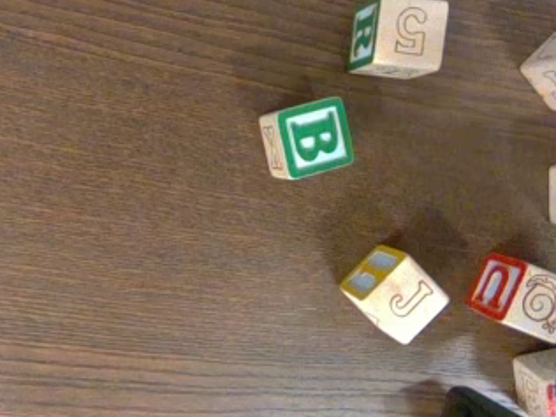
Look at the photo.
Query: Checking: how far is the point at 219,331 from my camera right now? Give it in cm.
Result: Maybe 28.1 centimetres.
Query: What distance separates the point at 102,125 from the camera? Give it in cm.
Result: Somewhere near 25.7 centimetres.
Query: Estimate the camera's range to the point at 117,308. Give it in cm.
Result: Somewhere near 26.7 centimetres.
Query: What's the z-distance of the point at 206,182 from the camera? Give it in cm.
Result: Estimated at 27.2 centimetres.
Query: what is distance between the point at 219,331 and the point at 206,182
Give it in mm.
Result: That's roughly 74 millimetres.
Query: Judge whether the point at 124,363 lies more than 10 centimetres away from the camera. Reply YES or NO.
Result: YES
